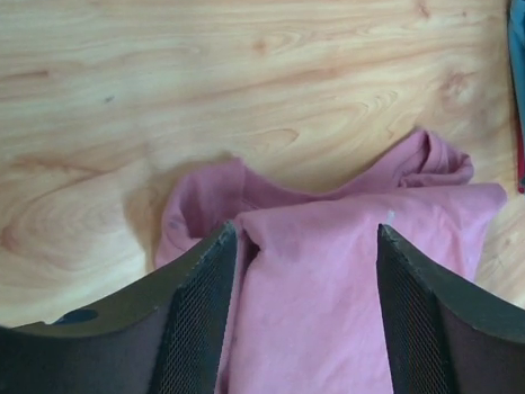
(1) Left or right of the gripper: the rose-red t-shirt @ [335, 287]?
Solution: For the rose-red t-shirt @ [335, 287], it's right.
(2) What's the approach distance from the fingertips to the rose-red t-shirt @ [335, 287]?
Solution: 2.3 cm ahead.
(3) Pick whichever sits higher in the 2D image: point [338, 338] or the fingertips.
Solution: The fingertips are higher in the 2D image.
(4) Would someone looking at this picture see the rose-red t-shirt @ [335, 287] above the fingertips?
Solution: No.
